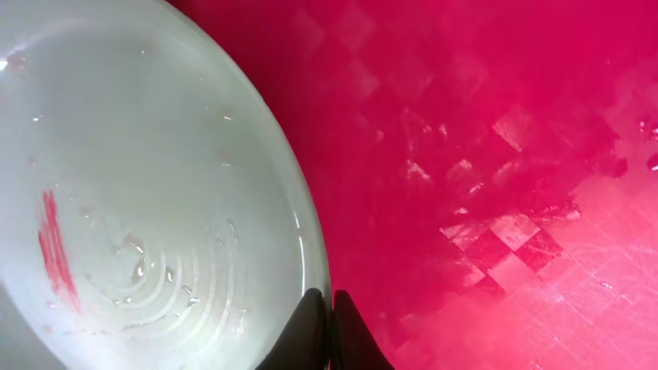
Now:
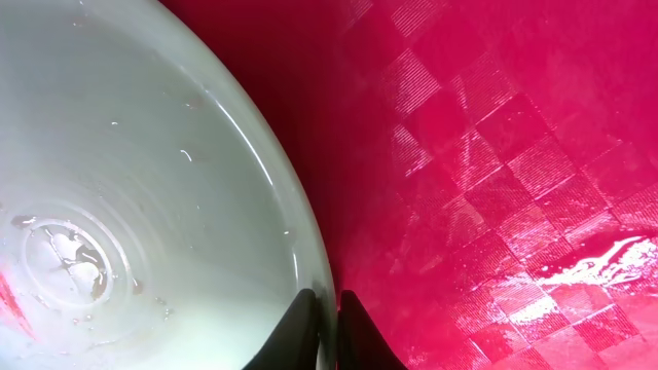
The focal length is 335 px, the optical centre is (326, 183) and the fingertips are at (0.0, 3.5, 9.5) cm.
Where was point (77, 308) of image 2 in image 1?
[119, 290]
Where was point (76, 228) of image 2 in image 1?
[126, 221]
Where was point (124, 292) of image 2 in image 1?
[158, 278]
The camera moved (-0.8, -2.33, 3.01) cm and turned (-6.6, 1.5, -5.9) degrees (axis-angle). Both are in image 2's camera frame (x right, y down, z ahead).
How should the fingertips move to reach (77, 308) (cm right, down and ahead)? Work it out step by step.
Same point in image 1: (119, 290)
Lens distortion: small
Corrected for the turn = (119, 290) rotated by (6.6, -1.5, 5.9) degrees = (104, 228)
Shift in y = 228 − 308 = -80 px
Pixels from centre = 228 − 183 = 45 px
Depth = (focal length × move down − pixels from centre × move ahead) / shift = (335 × (-2.33) − 45 × 3.01) / (-80) = (-780.55 − 135.45) / (-80) = -916 / (-80) = 11.4 cm
Right of the camera = (x − centre x) × depth / focal length = (77 − 326) × 11.4 / 335 = -8.5 cm
Down from the camera = (y − centre y) × depth / focal length = (308 − 183) × 11.4 / 335 = 4.3 cm
From the fingertips = (right, down, depth) − fingertips = (-8.5, 4.3, 11.4) − (0.0, 3.5, 9.5) = (-8.5, 0.8, 1.9) cm
Would closing now pinch that exact spot? no
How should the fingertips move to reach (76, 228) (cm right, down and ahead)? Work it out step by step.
Same point in image 1: (126, 221)
Lens distortion: small
Corrected for the turn = (126, 221) rotated by (6.6, -1.5, 5.9) degrees = (114, 161)
Shift in y = 161 − 228 = -67 px
Pixels from centre = 161 − 183 = -22 px
Depth = (focal length × move down − pixels from centre × move ahead) / shift = (335 × (-2.33) − (-22) × 3.01) / (-67) = (-780.55 − (-66.22)) / (-67) = -714.33 / (-67) = 10.7 cm
Right of the camera = (x − centre x) × depth / focal length = (76 − 326) × 10.7 / 335 = -8.0 cm
Down from the camera = (y − centre y) × depth / focal length = (228 − 183) × 10.7 / 335 = 1.4 cm
From the fingertips = (right, down, depth) − fingertips = (-8.0, 1.4, 10.7) − (0.0, 3.5, 9.5) = (-8.0, -2.1, 1.2) cm
Would closing now pinch that exact spot? no
